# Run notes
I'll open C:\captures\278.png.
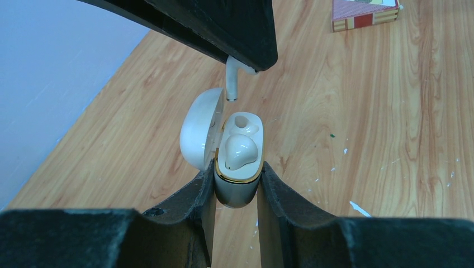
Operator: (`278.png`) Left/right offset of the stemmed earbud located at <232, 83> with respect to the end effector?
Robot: left by 4mm
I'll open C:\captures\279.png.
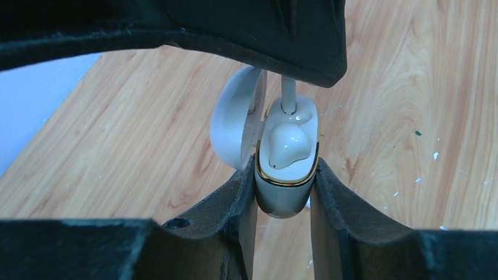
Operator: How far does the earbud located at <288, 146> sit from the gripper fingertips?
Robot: approx. 43mm
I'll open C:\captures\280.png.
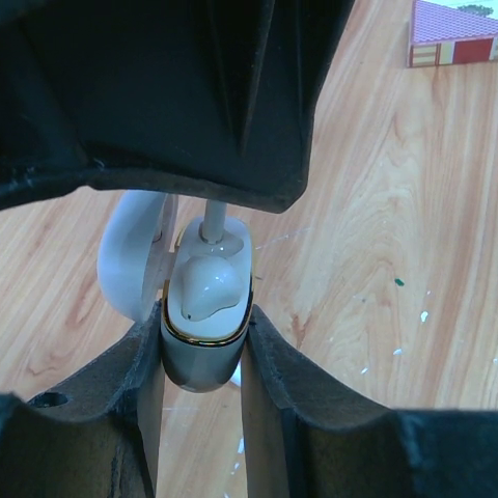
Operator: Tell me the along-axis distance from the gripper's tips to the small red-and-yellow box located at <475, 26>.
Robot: approx. 272mm
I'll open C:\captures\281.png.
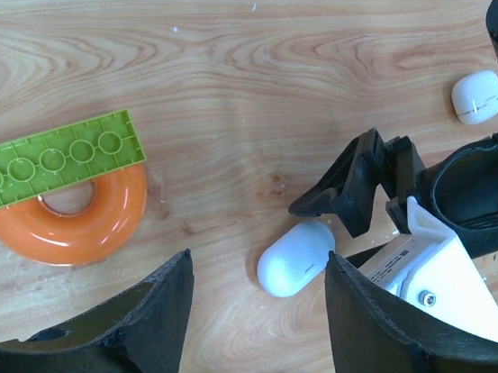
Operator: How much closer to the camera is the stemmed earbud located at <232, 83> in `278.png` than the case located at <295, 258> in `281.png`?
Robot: 151mm
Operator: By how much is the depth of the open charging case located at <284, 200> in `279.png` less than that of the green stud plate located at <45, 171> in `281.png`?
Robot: 106mm
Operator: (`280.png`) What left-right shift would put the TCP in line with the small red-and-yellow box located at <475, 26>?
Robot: right by 205mm
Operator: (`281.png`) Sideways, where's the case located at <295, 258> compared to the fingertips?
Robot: right by 24mm
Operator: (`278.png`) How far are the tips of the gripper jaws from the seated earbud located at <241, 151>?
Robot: approx. 45mm
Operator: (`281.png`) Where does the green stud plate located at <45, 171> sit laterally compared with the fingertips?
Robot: left by 120mm
